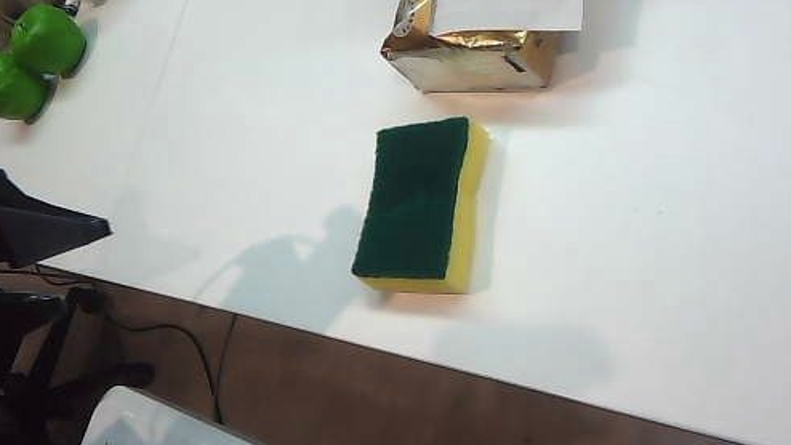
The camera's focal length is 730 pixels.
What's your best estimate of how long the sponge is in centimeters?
10.6 cm
